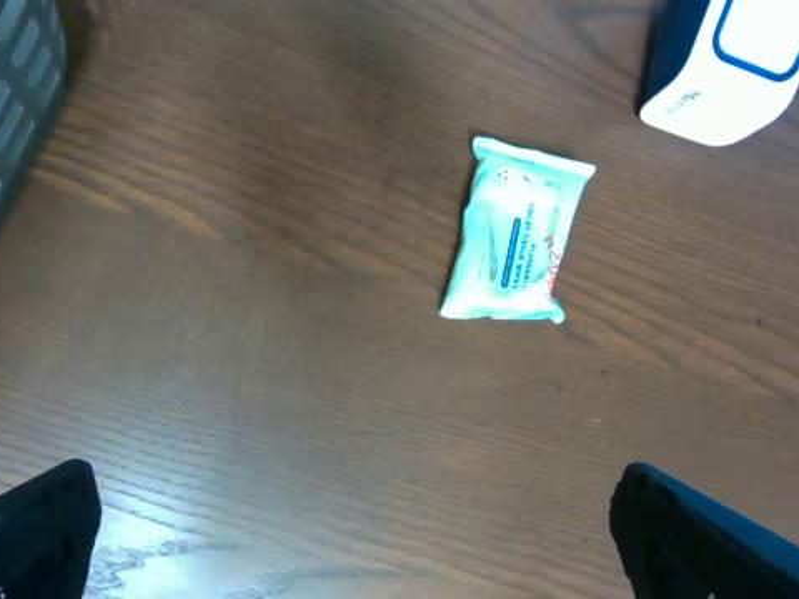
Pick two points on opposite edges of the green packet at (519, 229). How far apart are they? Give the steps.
Physical span ≈ 12.2 cm
Edges: (502, 318), (535, 150)
Span in the image = √((535 − 502)² + (318 − 150)²) = 171 px
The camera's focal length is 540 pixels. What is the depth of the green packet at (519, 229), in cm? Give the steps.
Depth = focal length × physical span / span in the image = 540 × 12.2 / 171 = 38.5 cm
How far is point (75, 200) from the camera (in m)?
0.333
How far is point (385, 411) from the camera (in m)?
0.366
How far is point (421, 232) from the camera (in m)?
0.382
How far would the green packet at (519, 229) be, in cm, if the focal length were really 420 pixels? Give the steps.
Depth = focal length × physical span / span in the image = 420 × 12.2 / 171 = 30.0 cm
